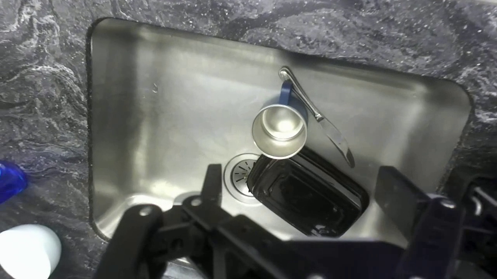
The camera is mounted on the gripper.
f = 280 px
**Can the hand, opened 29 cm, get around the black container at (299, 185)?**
Yes.

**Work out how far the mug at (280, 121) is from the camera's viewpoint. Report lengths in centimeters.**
The depth is 53.6 cm.

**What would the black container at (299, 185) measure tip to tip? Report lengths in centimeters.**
21.0 cm end to end.

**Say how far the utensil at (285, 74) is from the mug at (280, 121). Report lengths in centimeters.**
Best guess: 8.8 cm.

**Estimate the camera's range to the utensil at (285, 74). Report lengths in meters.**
It's 0.505 m away.

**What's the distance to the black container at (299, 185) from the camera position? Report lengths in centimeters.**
Somewhere near 52.1 cm.

